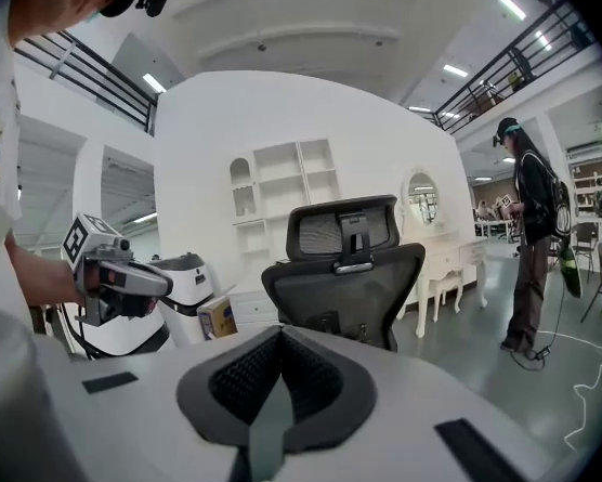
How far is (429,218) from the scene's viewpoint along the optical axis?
1.602 m

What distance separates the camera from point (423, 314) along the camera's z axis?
122.3 centimetres

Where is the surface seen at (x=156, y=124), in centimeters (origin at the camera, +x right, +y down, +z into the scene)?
(-200.9, -172.7, 153.3)

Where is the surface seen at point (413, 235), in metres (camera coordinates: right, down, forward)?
(1.169, -0.064, 1.555)

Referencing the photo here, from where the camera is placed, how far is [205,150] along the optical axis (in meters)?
1.525

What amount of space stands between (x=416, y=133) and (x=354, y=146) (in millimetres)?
884

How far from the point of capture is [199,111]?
150.6 cm

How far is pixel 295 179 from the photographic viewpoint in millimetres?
1408

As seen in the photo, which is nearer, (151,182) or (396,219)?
(396,219)

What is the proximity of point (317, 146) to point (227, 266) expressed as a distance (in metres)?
1.483

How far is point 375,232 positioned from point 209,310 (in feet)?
3.616

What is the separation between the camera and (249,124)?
4.953ft

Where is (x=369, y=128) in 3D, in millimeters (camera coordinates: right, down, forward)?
(766, -1222, 1547)

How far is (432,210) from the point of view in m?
1.600

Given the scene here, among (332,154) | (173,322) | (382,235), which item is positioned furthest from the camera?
(332,154)

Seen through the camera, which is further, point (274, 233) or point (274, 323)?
point (274, 233)

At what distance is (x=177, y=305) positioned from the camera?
97.9 cm

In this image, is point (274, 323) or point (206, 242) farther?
point (206, 242)

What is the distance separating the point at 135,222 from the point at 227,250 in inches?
160.08

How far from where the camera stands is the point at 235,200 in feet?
4.427

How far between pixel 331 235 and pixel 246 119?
1.833m

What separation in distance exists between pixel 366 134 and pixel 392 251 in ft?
5.520

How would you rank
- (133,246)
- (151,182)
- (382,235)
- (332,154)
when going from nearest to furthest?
(382,235), (332,154), (151,182), (133,246)
